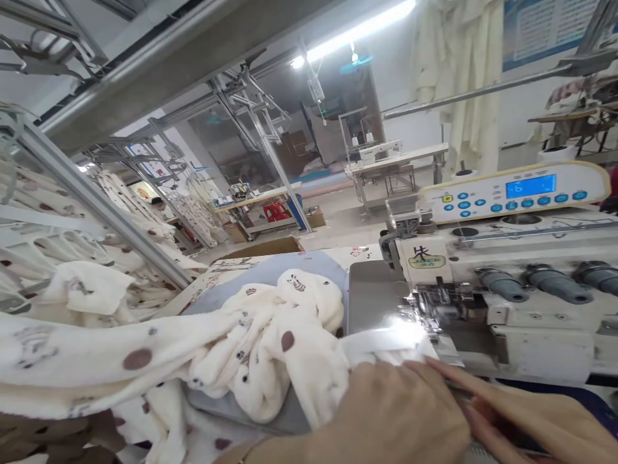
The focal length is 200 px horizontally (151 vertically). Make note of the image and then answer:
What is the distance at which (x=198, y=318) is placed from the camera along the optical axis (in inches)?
13.21

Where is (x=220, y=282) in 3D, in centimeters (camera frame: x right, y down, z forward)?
(-30.6, 23.4, 67.5)

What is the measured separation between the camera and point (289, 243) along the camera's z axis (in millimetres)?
1265

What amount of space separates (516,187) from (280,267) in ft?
1.92

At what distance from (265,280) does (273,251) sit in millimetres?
588

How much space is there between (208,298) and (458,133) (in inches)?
48.63

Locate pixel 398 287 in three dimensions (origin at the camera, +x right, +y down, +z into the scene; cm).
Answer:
(10.2, 8.4, 24.4)

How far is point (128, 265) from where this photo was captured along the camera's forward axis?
0.62 metres

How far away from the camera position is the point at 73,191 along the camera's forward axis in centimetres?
50.6

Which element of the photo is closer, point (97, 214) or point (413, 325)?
point (413, 325)

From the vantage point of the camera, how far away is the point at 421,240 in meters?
0.23

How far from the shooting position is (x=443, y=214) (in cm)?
27.5

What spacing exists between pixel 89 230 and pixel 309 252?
57.7 centimetres

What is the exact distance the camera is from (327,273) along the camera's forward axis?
1.817 ft

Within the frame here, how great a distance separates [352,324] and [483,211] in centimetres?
25.6

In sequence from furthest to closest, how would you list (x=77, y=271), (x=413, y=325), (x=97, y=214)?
(x=97, y=214) → (x=77, y=271) → (x=413, y=325)

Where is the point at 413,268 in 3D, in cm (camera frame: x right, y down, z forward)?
(11.3, 5.3, 23.4)

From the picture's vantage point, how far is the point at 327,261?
64.0cm

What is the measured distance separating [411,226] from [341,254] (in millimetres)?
464

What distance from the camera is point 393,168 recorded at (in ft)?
7.79

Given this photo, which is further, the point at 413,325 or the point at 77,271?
the point at 77,271

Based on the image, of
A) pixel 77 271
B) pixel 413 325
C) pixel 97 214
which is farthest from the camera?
pixel 97 214
